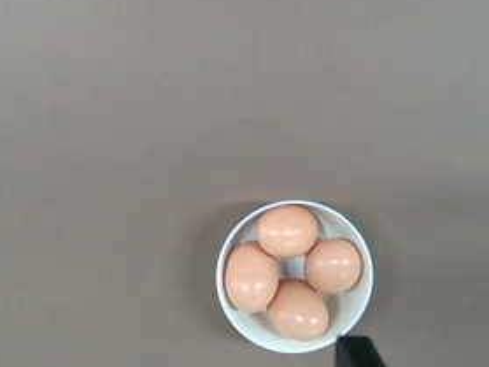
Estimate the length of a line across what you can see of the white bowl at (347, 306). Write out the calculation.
Physical span ≈ 12.0 cm
Edges: (216, 276), (372, 276)
Span in pixels = 372 - 216 = 156 px
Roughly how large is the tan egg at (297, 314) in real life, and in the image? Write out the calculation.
Physical span ≈ 4.2 cm
Edges: (297, 281), (297, 339)
Span in pixels = 339 - 281 = 58 px
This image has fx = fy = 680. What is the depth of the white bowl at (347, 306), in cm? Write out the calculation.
Depth = focal length * physical span / span in pixels = 680 * 12.0 / 156 = 52.3 cm
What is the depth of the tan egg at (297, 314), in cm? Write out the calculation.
Depth = focal length * physical span / span in pixels = 680 * 4.2 / 58 = 49.2 cm
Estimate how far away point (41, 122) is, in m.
0.55
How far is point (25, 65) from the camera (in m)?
0.55
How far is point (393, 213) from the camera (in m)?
0.55
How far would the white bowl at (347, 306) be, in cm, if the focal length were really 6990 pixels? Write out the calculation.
Depth = focal length * physical span / span in pixels = 6990 * 12.0 / 156 = 537.7 cm
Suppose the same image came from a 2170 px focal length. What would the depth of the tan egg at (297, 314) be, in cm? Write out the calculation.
Depth = focal length * physical span / span in pixels = 2170 * 4.2 / 58 = 157.1 cm
